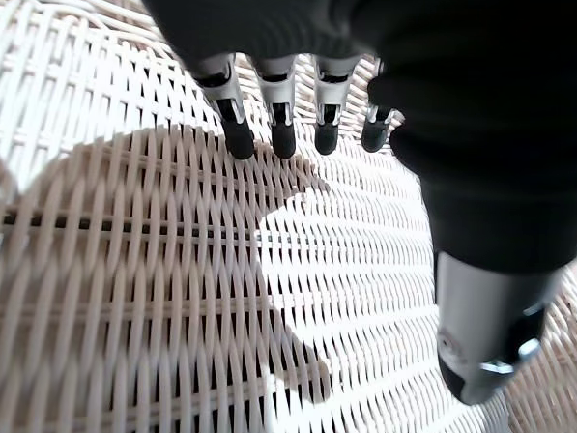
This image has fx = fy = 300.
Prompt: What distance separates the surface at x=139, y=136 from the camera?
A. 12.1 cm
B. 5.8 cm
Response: A.

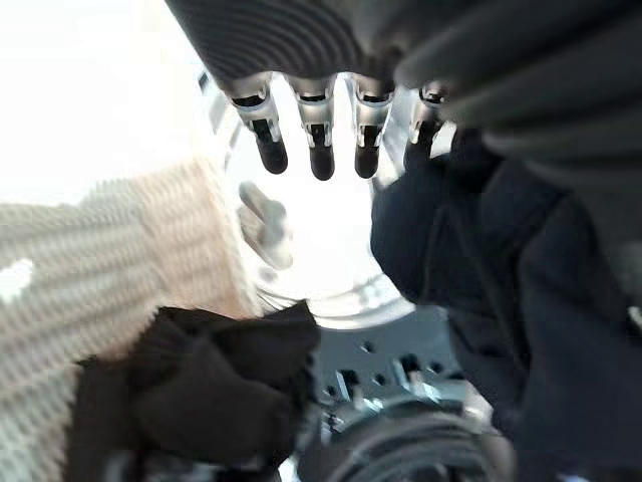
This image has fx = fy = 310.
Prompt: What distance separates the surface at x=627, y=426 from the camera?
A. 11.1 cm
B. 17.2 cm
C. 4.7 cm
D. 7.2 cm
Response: D.

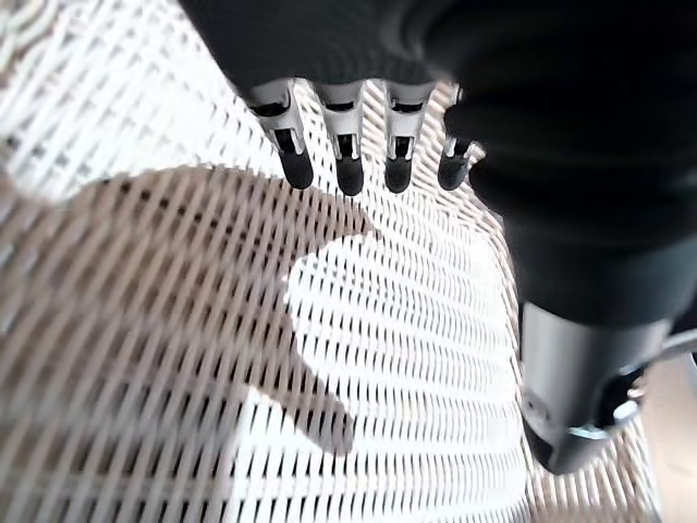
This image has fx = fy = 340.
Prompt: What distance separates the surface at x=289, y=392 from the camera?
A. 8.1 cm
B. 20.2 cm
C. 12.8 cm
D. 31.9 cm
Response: C.

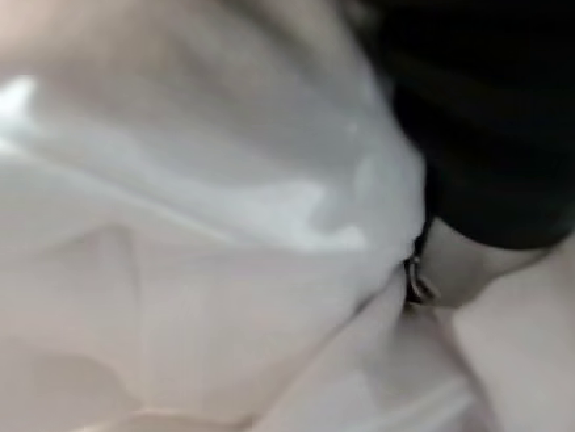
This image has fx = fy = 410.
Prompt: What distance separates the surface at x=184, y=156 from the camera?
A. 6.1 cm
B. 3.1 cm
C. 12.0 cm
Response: A.

